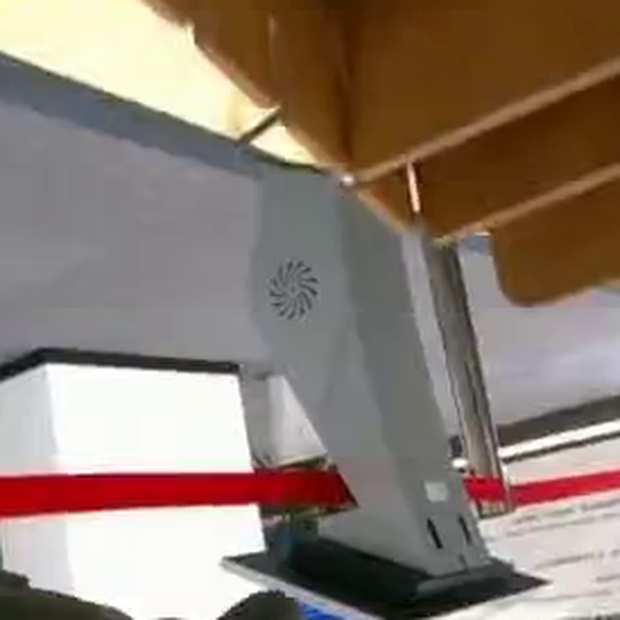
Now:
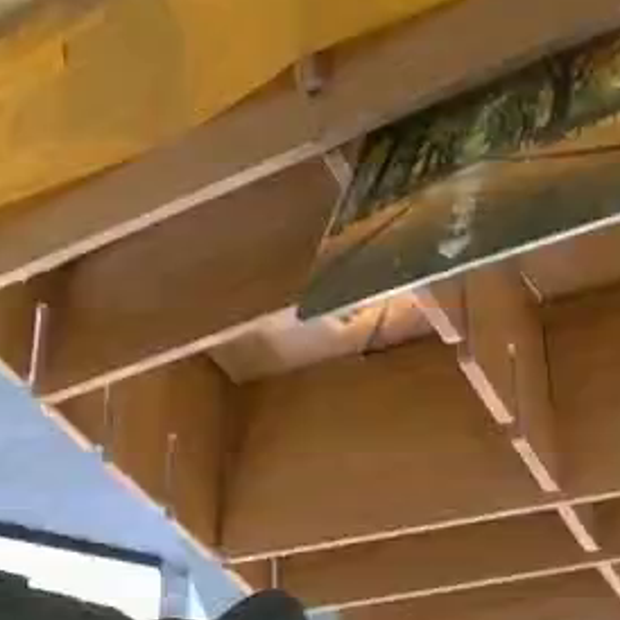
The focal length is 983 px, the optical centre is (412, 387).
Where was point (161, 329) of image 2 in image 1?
out of view
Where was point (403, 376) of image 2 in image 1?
out of view
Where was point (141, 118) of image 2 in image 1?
out of view
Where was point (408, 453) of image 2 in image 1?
out of view
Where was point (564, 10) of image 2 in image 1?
out of view
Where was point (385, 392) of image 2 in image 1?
out of view
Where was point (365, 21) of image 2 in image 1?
out of view
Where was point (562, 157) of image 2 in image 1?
out of view
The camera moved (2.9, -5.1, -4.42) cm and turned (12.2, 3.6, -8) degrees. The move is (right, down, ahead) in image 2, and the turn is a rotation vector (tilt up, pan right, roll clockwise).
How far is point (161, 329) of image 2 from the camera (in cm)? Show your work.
Match in image 1: out of view, so can't triangulate
Depth ~ 21.0 cm
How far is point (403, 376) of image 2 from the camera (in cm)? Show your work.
Match in image 1: out of view, so can't triangulate
Depth ~ 25.8 cm
